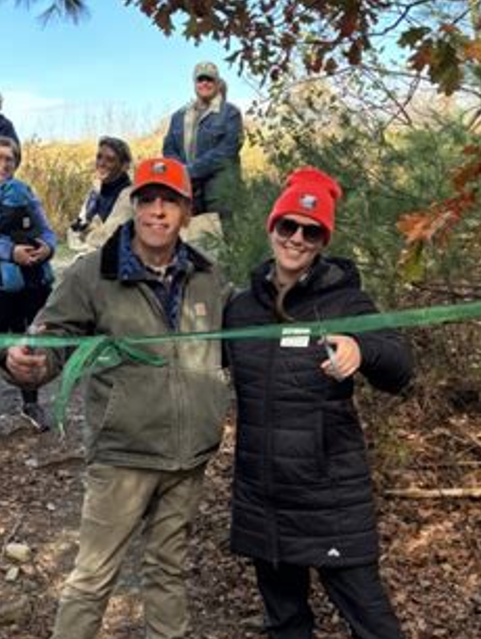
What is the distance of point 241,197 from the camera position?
20.2ft

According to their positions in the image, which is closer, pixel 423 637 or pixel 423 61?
pixel 423 61

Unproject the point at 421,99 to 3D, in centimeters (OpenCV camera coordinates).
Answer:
(102, -126, 524)

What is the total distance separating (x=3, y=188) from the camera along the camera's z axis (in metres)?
5.74

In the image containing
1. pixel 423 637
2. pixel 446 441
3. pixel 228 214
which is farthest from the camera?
pixel 228 214

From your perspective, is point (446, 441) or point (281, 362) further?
point (446, 441)

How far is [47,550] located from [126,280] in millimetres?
2329

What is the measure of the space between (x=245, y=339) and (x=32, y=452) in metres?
3.31

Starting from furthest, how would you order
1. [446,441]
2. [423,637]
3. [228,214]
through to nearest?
[228,214] > [446,441] > [423,637]

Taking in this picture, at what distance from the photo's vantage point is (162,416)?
288 centimetres

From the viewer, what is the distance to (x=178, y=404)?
2904mm

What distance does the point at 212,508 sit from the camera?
517cm

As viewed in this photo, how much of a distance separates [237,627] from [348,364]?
1.89m

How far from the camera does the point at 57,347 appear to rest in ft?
9.49

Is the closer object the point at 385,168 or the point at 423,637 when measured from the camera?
the point at 423,637

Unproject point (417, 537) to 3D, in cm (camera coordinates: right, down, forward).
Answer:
(91, 114, 467)

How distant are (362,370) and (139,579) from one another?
7.00ft

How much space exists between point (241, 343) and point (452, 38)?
1241 mm

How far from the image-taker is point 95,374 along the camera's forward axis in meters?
2.92

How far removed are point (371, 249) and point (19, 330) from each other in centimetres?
243

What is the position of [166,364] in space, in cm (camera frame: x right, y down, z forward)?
(-25, 15, 288)

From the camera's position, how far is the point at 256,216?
5697 millimetres

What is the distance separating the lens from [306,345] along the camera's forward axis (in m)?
2.85
